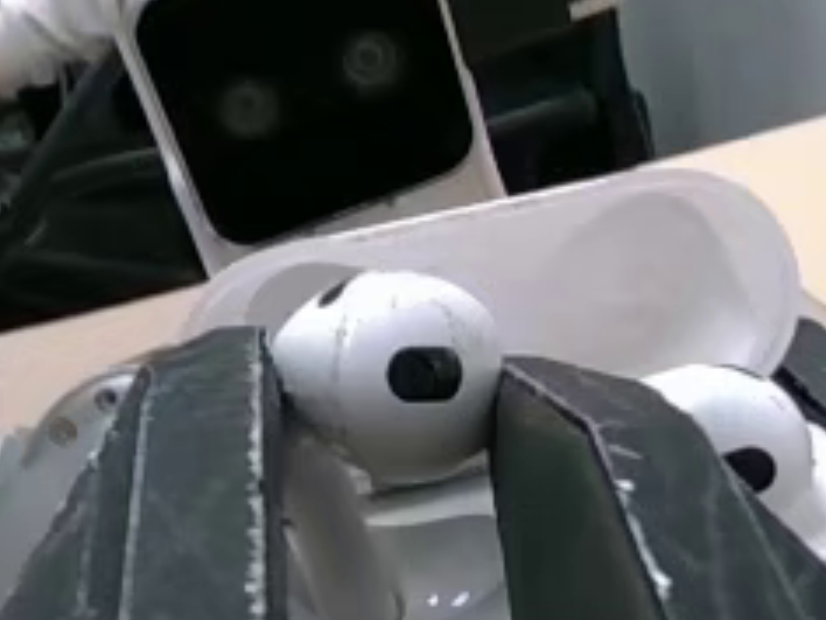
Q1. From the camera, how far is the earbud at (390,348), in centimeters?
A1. 9.8

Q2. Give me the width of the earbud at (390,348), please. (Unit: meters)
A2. 0.015

